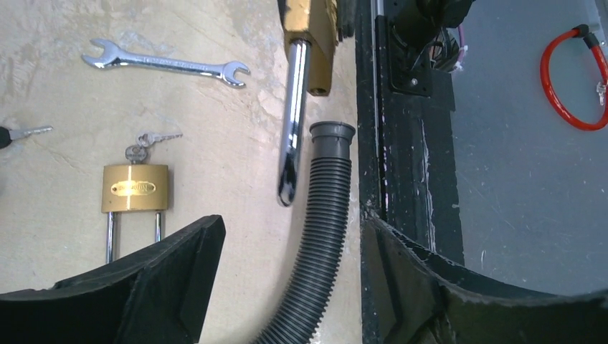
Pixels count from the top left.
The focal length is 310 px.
Prompt: Must the end effector translate rightward to align with the brass padlock at (135,182)? Answer yes or no.
Response: No.

Prompt: From the wrist camera view, how far is the small key at (9,135) from the fingertips?
Response: Roughly 30.9 cm.

Prompt: how far till the fingertips are even with the brass padlock at (135,182)
Response: Roughly 11.0 cm.

